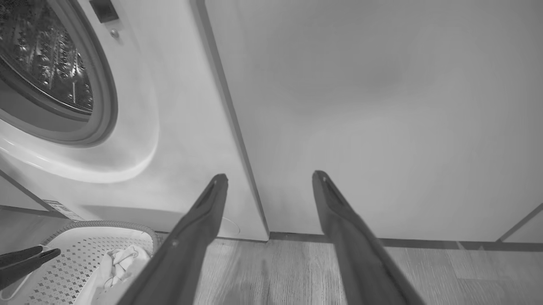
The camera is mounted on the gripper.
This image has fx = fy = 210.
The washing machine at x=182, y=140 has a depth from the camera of 27.5 cm.
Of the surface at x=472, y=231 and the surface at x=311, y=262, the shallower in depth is the surface at x=472, y=231.
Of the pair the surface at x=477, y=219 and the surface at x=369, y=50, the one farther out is the surface at x=477, y=219.
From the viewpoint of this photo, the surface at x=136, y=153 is 33.4 cm away.
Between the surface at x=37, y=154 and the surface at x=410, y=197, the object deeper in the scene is the surface at x=37, y=154.
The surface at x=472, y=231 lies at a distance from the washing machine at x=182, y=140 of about 49.0 cm.
